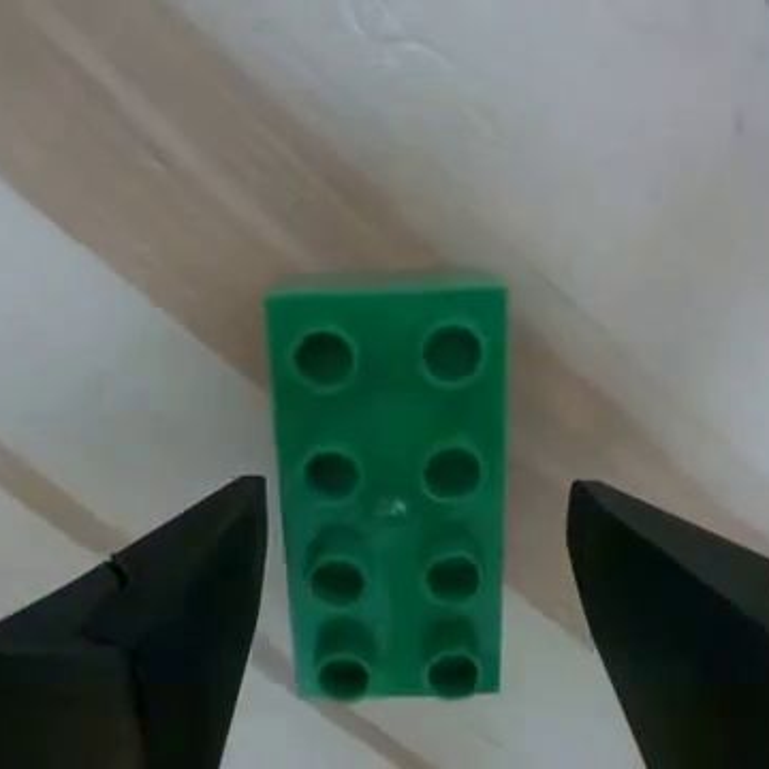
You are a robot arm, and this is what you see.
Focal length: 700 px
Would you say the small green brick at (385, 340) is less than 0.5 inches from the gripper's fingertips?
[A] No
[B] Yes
[A]
